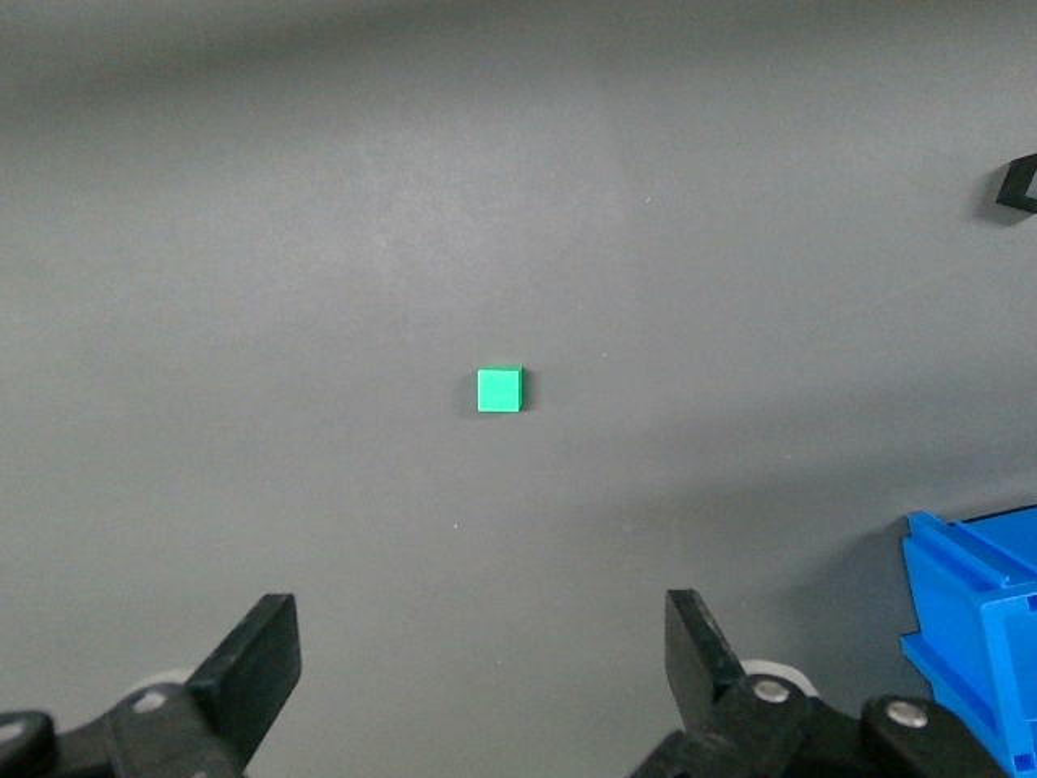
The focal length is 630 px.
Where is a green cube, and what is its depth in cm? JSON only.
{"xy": [498, 381], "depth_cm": 54.8}
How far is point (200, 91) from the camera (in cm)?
54.8
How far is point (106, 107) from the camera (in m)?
0.557
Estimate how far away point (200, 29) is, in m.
0.540
